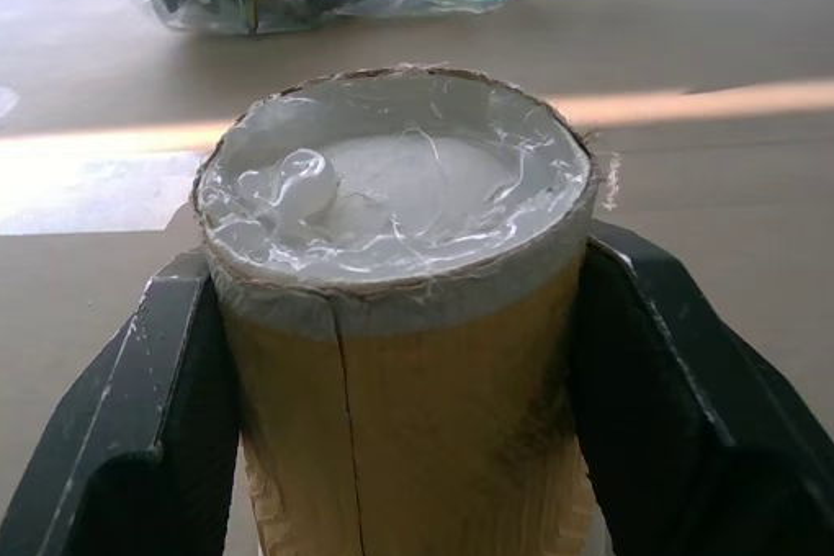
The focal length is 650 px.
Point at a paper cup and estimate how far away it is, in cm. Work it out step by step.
Position in the image: (396, 215)
Endpoints: (229, 341), (564, 333)
Span in pixels = sqrt((564 - 229)^2 + (341 - 333)^2) = 335 px
Physical span: about 4.0 cm
Distance = focal length * physical span / span in pixels = 650 * 4.0 / 335 = 7.8 cm
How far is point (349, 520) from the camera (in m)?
0.082
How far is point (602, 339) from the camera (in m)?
0.075
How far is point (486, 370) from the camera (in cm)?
7.1
